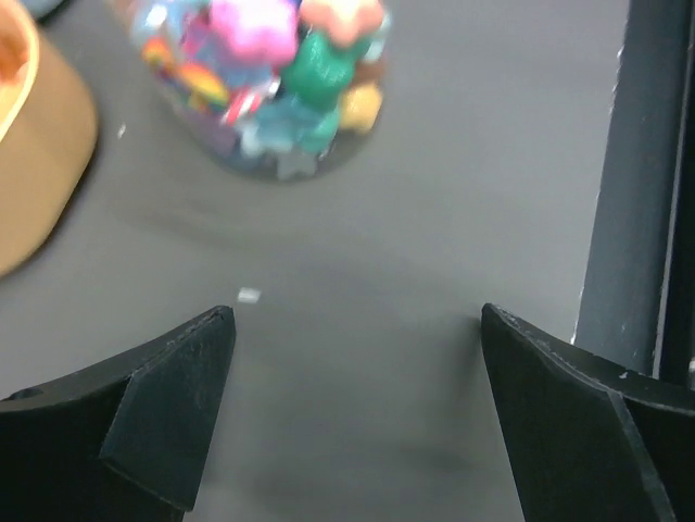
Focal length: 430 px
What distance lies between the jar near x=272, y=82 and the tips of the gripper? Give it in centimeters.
8

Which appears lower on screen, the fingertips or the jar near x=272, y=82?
the fingertips

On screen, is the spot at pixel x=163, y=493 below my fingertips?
yes

